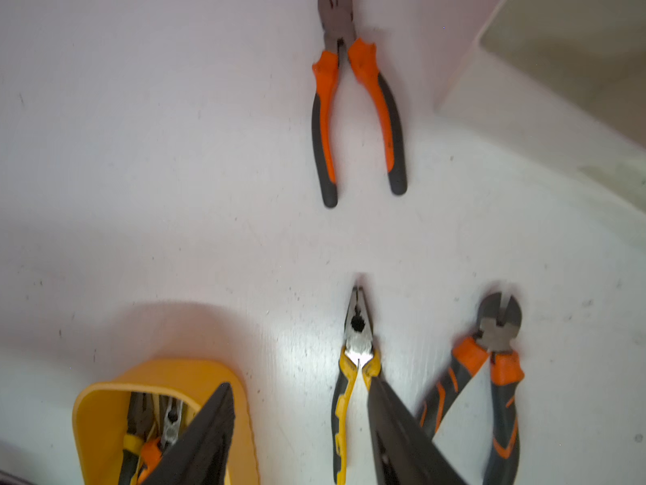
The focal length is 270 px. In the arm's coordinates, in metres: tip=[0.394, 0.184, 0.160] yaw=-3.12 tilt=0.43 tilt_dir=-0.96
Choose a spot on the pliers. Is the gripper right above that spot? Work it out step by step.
Pliers: at (340, 37)
Going straight down, the gripper lands at: (351, 285)
Error right in the picture ≈ -0.009 m
Error up in the picture ≈ 0.178 m
Picture right, in the arm's axes = (cos(yaw), sin(yaw)) = (cos(-3.12), sin(-3.12)) = (-1.000, -0.022)
Picture up, in the arm's axes = (-sin(yaw), cos(yaw)) = (0.022, -1.000)
Move = error right * picture right + error up * picture up = -0.009 * (-1.000, -0.022) + 0.178 * (0.022, -1.000) = (0.013, -0.178) m
Goal = tip + move = (0.394, 0.184) + (0.013, -0.178) = (0.407, 0.006) m
Length of the move = sqrt(0.013^2 + (-0.178)^2) = 0.178 m
Lined up (within 0.02 m)? 0.178 >= 0.02, so no
